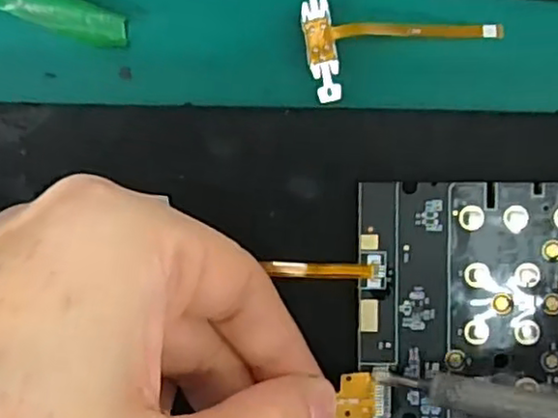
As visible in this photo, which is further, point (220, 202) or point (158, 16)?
point (158, 16)

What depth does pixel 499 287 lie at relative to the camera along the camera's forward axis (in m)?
0.165

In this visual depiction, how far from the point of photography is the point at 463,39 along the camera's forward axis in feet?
0.633

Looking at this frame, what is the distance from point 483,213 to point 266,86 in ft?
0.233

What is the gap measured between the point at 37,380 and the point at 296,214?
84 millimetres

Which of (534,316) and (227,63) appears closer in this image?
(534,316)

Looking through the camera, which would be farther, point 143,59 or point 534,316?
point 143,59

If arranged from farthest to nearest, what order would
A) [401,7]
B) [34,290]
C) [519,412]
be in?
1. [401,7]
2. [519,412]
3. [34,290]

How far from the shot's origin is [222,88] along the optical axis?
0.635ft

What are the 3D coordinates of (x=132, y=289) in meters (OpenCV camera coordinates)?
(-0.025, 0.014, 0.113)

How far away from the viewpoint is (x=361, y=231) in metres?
0.166

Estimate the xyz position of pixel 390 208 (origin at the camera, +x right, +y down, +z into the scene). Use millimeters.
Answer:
(28, 0, 166)

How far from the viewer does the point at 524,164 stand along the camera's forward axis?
0.168 metres

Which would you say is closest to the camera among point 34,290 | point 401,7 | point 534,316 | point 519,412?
point 34,290

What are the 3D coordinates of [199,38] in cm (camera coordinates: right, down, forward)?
(-2.3, -4.9, 19.2)

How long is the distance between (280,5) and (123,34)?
4.6cm

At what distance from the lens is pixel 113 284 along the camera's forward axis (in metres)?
0.111

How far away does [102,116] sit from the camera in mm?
168

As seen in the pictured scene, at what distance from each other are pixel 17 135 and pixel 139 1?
0.177ft

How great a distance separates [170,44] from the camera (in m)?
0.193

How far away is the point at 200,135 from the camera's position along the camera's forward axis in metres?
0.168

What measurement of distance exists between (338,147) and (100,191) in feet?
0.222

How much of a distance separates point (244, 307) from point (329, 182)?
40 millimetres
